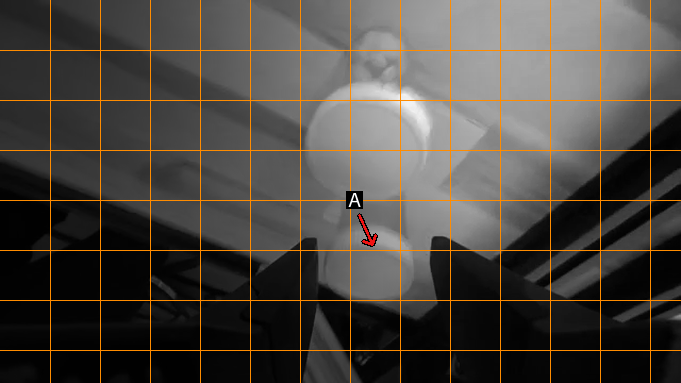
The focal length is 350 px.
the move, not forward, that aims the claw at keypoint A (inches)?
left: 0.2; up: 0.4
